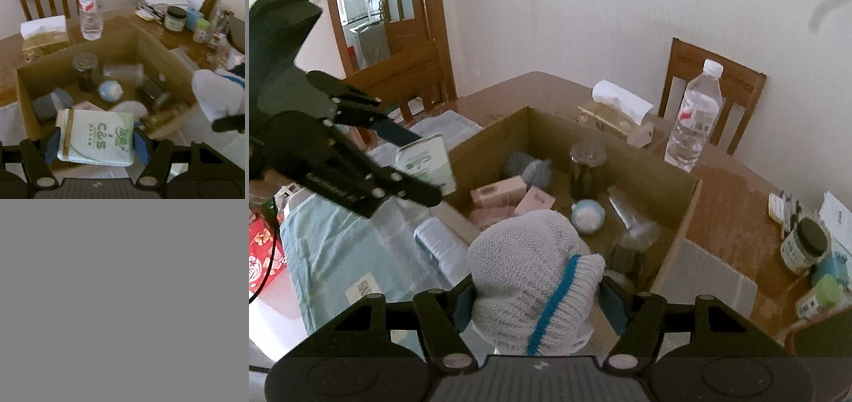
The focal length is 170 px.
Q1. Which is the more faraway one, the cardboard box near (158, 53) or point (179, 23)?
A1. point (179, 23)

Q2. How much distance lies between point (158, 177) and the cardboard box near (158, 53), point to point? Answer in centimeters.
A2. 32.3

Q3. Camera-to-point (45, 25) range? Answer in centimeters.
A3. 40.1

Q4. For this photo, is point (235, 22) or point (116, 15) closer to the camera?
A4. point (235, 22)

